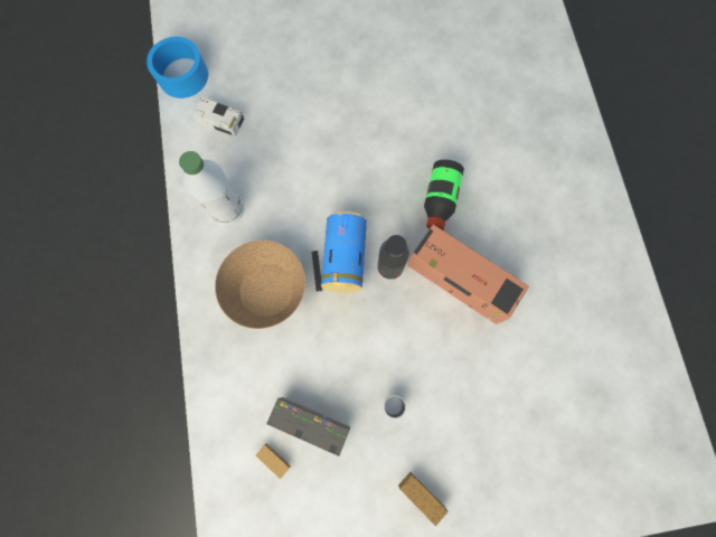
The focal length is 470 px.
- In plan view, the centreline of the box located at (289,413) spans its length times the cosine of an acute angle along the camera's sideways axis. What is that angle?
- approx. 23°
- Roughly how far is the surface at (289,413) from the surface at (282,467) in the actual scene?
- approx. 3.4 inches
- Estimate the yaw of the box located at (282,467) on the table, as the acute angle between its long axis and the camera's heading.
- approx. 48°
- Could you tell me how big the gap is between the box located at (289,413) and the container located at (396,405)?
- approx. 2.3 inches
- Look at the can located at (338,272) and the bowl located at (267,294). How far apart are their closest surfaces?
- approx. 1.0 inches
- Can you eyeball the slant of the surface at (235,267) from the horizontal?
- approx. 62°
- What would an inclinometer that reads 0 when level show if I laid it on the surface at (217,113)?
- approx. 0°
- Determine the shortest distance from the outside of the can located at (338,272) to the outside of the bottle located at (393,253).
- approx. 0.9 inches
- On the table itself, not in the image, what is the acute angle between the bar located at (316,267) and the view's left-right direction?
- approx. 82°
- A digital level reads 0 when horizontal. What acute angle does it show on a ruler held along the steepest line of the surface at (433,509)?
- approx. 1°
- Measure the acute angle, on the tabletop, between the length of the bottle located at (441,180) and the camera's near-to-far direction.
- approx. 16°
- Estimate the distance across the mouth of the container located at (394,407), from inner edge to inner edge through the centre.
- approx. 1.2 inches
